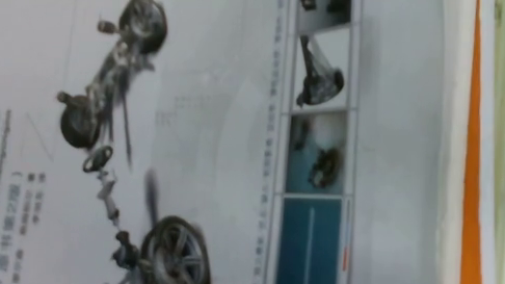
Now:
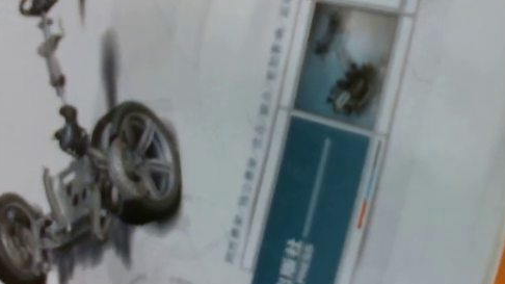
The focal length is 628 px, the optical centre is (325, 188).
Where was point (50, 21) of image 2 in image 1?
[106, 172]
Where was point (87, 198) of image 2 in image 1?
out of view
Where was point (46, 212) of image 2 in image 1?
out of view
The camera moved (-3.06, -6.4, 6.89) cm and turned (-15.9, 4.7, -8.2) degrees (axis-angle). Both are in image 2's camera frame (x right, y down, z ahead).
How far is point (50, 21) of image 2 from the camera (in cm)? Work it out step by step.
Same point in image 1: (106, 172)
Lens distortion: small
Corrected for the turn = (106, 172) rotated by (15.9, -4.7, 8.2) degrees = (50, -50)
Disparity in y = -50 - 21 = -71 px
Pixels from centre = -50 - 188 = -238 px
Depth = (focal length · move down - pixels from centre · move ahead) / disparity = (628 · (-6.4) - (-238) · 6.89) / (-71) = (-4019.2 - (-1639.82)) / (-71) = -2379.38 / (-71) = 33.5 cm
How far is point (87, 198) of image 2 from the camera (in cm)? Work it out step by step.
Same point in image 1: out of view, so can't triangulate
Depth by eye ≈ 31.8 cm
